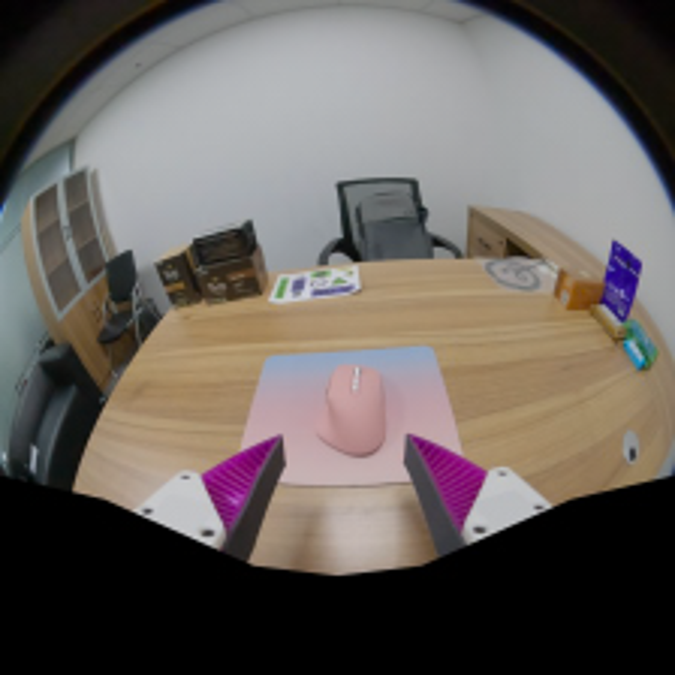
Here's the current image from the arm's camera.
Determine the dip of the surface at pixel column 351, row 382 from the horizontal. around 13°
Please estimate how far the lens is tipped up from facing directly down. around 51°
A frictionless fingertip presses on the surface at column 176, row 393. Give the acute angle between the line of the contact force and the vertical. around 0°
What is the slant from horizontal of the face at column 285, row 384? around 1°
